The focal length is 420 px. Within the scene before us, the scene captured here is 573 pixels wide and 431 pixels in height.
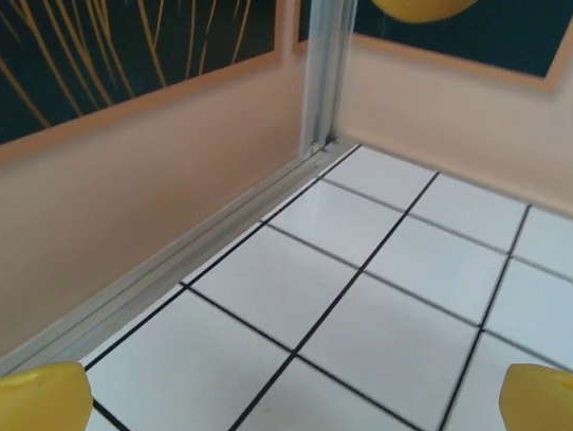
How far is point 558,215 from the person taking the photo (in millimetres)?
422

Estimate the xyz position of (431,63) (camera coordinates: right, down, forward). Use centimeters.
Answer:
(16.2, -16.9, 46.8)

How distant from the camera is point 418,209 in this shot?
0.42m

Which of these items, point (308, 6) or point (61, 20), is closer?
point (61, 20)

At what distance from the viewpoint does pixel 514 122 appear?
44.3 centimetres

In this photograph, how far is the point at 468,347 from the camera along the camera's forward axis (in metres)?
0.29

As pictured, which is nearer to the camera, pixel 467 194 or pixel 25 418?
pixel 25 418

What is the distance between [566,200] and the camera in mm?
440

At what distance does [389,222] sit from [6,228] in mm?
308

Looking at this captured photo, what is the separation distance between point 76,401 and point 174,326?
0.21 m

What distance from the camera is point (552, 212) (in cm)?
42.7

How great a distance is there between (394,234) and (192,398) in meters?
0.23

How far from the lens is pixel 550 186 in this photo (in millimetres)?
445

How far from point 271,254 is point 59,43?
0.21 metres

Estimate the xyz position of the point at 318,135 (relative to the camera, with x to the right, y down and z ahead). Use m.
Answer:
(0.043, -0.106, 0.560)

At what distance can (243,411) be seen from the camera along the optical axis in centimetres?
24.3

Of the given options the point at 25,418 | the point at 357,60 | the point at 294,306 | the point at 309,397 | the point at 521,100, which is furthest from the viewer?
the point at 357,60

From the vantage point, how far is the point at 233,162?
0.45 metres

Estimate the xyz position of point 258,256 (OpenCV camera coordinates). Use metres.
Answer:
(-0.023, 0.035, 0.351)

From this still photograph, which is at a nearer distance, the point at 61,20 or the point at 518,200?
the point at 61,20

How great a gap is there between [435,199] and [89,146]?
325 mm

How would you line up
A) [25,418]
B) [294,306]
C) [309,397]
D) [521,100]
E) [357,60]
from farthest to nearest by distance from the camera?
[357,60], [521,100], [294,306], [309,397], [25,418]

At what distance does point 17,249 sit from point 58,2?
15.9cm
